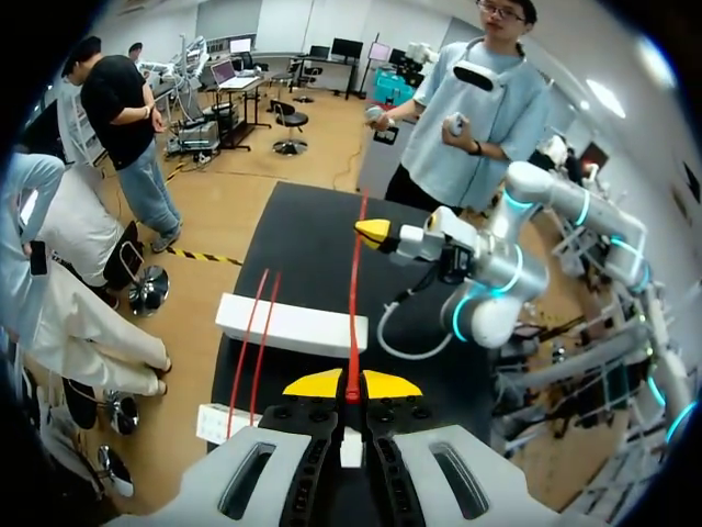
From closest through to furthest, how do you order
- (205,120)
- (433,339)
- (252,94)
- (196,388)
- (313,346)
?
(313,346)
(433,339)
(196,388)
(205,120)
(252,94)

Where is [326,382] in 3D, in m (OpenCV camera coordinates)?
(-0.012, 0.046, 0.088)

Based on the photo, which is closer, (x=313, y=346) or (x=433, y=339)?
(x=313, y=346)

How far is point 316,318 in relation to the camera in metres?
0.406

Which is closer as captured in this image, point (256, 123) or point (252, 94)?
point (256, 123)

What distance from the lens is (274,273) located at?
0.551m

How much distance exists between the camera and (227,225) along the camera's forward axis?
4.905 ft

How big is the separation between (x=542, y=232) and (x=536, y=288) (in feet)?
11.208

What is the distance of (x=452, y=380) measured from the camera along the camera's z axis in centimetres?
50.8

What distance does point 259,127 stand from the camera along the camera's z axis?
90.18 inches

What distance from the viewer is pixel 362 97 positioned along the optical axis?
3472mm

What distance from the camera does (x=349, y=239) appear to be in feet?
2.158

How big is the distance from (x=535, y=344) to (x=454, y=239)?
1.444m

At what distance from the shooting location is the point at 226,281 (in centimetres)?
129.6

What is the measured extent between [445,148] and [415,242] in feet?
1.773

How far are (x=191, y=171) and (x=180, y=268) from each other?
1.132 m

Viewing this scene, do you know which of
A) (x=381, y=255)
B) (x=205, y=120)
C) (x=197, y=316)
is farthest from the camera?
(x=205, y=120)

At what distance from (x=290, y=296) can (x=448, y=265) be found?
14.16 inches

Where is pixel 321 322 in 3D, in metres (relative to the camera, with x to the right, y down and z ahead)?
(-0.061, 0.091, 0.406)

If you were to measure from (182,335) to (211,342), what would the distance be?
20.5cm

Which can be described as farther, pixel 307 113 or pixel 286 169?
pixel 307 113

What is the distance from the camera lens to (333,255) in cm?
62.0

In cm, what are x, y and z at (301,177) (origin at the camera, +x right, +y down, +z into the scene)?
(-49.4, -83.7, 191.9)
